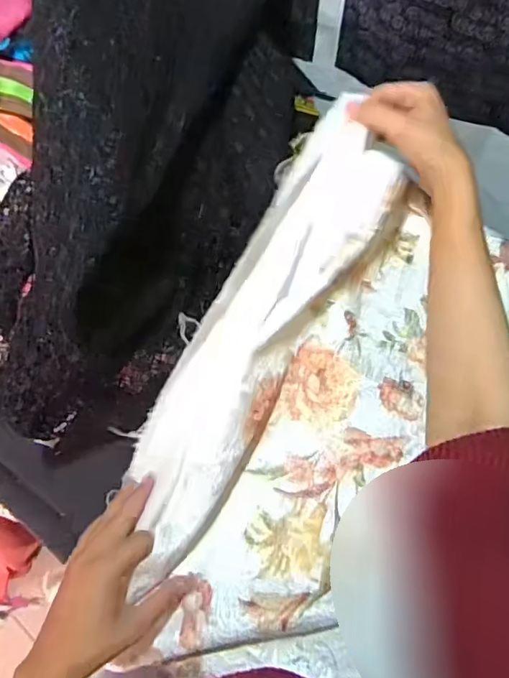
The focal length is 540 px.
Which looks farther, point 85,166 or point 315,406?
point 315,406

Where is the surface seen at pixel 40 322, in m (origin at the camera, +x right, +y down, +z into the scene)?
(-0.143, -0.011, 0.364)

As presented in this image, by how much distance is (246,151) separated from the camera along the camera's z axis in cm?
52.2

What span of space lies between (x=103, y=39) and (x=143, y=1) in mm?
55

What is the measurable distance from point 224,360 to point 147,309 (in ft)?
0.287

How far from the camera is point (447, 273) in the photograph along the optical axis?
1.410 ft

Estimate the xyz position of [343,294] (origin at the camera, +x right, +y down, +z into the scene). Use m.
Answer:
(0.081, -0.040, 0.498)

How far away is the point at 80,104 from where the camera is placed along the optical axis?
0.379 metres

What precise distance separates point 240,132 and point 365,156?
0.406ft

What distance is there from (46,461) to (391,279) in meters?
0.369

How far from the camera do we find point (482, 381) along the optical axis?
1.255 ft

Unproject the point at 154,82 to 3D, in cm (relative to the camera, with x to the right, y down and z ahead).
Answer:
(-7.7, -19.7, 41.8)

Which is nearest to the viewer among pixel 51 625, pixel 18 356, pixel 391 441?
pixel 18 356

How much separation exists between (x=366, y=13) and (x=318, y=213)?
29.7 centimetres

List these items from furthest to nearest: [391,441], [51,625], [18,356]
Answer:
[391,441] → [51,625] → [18,356]

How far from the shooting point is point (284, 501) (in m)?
0.471

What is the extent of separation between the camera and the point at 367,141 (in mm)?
474

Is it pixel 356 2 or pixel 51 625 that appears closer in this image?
pixel 51 625

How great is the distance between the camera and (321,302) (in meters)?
0.489

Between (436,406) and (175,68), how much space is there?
335mm

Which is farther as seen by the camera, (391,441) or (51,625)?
(391,441)

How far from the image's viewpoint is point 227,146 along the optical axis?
508mm

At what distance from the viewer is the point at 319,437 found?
48.2 centimetres
